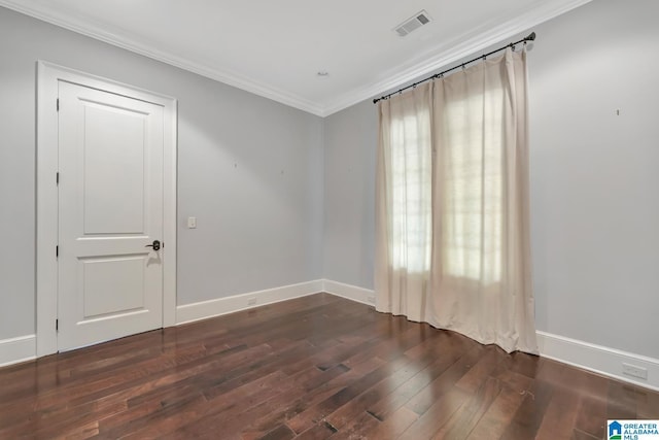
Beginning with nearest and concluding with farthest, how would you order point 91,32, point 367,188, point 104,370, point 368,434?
point 368,434 < point 104,370 < point 91,32 < point 367,188

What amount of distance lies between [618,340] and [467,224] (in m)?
1.42

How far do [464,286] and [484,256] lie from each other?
406mm

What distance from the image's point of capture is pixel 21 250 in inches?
94.3

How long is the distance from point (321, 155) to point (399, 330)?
303cm

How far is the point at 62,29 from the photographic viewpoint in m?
2.57

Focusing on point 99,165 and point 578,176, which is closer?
point 578,176

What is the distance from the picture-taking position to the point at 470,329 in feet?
9.38

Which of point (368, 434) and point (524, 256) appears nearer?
point (368, 434)

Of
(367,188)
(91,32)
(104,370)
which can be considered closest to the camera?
(104,370)

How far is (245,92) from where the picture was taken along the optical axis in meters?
3.80

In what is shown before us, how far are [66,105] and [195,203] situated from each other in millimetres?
1438

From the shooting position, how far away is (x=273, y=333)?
9.86ft

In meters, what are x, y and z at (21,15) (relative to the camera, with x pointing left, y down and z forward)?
(2.69, -1.78, 2.40)

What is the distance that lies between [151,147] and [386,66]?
2957mm

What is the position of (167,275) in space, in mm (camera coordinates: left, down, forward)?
(1862, 638, 3148)

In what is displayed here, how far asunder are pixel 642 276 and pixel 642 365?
2.14 feet

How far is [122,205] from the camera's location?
2.89m

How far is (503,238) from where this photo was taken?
264 centimetres

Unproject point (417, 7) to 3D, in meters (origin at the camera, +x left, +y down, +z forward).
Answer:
(-0.80, -1.93, 2.49)

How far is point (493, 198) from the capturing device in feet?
8.94

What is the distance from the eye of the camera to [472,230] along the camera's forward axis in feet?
9.49
